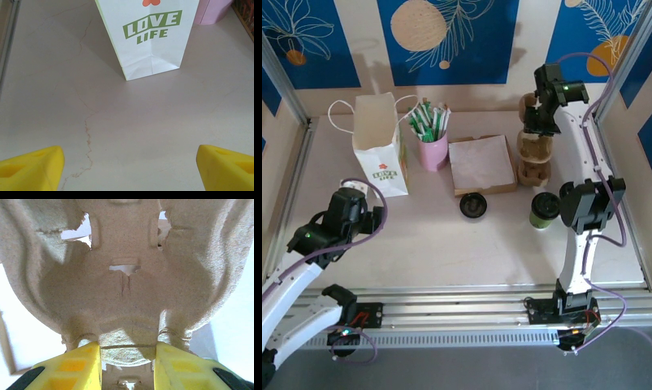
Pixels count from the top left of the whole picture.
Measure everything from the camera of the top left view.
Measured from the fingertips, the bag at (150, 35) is 17.6cm away.
